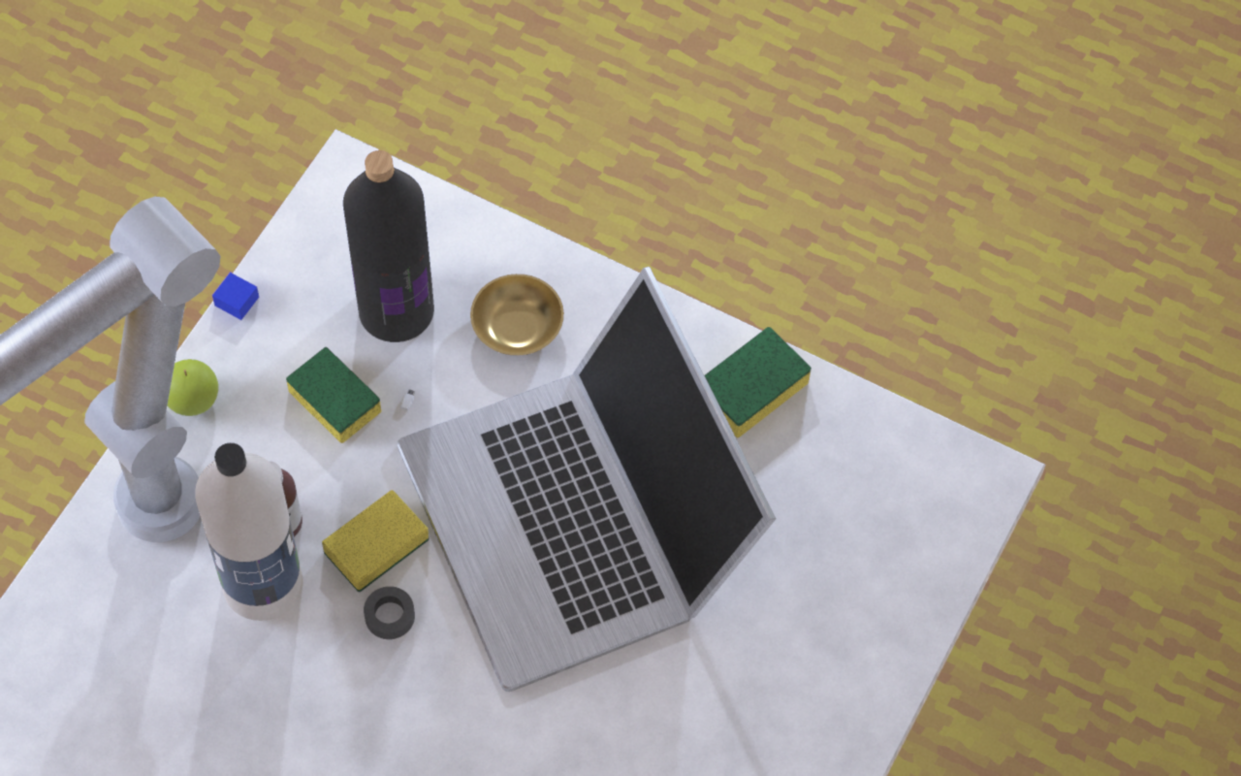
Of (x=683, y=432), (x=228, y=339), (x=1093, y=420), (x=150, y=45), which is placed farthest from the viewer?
(x=150, y=45)

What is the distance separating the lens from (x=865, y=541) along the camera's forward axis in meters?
2.86

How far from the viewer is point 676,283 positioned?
3.88 m

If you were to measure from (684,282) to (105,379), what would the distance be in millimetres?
867

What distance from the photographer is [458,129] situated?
4.00 m

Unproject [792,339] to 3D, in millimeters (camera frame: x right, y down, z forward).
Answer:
(255, -73, 3834)

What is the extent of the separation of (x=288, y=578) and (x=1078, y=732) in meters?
1.29

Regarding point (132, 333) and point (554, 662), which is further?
point (554, 662)

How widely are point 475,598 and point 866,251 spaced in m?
1.29

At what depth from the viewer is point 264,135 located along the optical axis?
398.8cm

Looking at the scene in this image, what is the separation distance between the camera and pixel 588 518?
2.86 m

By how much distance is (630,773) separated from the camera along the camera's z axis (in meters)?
2.73

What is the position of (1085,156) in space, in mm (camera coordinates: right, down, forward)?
(719, -357, 3995)

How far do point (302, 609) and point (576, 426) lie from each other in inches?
14.56

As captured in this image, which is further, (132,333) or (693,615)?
(693,615)

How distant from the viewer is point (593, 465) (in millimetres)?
2888

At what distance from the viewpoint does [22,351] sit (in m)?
2.51
